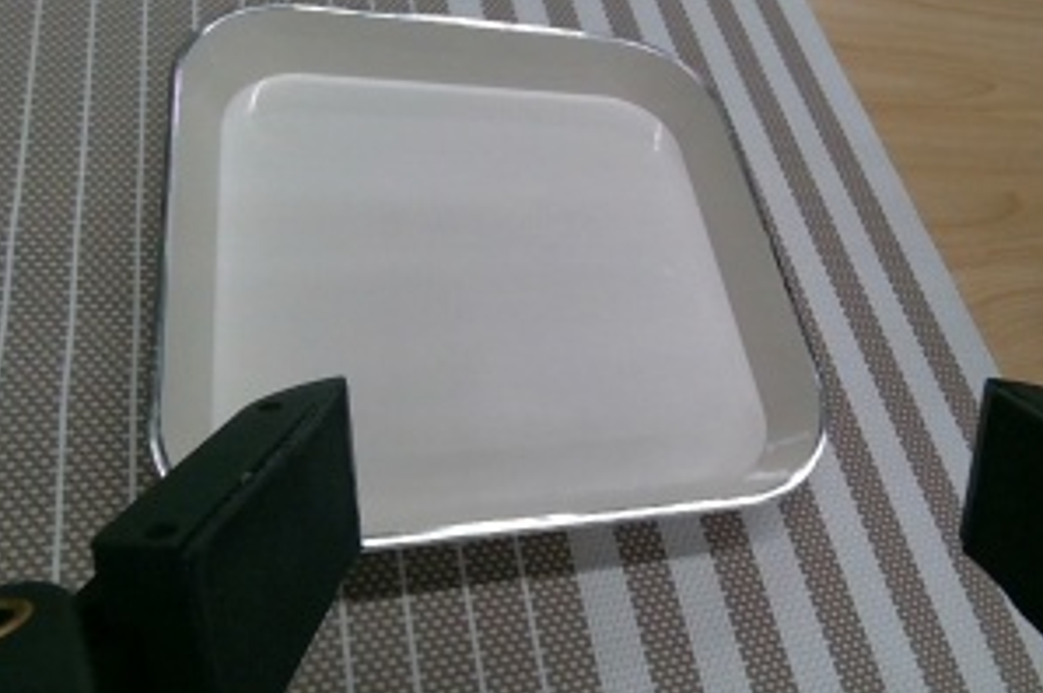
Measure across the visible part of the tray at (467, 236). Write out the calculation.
Actual size ≈ 15.8 cm
Edges: (166, 263), (790, 308)
Apparent size = sqrt((790 - 166)^2 + (308 - 263)^2) = 626 px
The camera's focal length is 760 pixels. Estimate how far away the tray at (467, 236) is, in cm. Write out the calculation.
Depth = focal length * actual size / apparent size = 760 * 15.8 / 626 = 19.2 cm
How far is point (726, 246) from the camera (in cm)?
22.8
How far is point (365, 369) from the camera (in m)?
0.179
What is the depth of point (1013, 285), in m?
0.260
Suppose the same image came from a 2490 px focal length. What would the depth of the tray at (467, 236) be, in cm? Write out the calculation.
Depth = focal length * actual size / apparent size = 2490 * 15.8 / 626 = 62.8 cm
